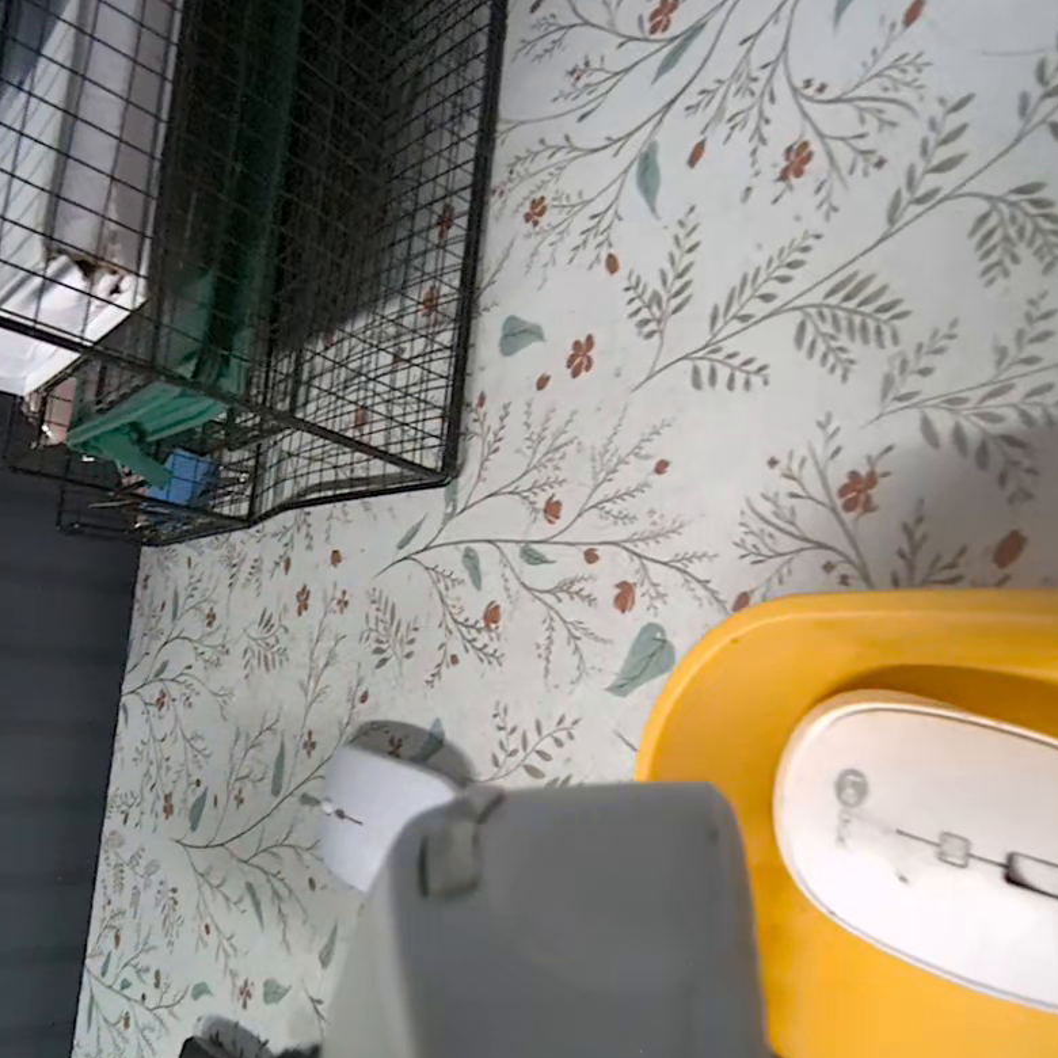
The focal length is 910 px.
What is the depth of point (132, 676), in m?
0.72
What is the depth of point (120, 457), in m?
0.48
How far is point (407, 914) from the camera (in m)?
0.08
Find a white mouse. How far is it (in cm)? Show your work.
Location: (986, 848)
Endpoints: (939, 974), (1021, 729)
Apparent size = √((1021 - 939)² + (974 - 729)²) = 258 px
Actual size ≈ 5.7 cm
Distance from the camera = focal length × actual size / apparent size = 910 × 5.7 / 258 = 20.1 cm
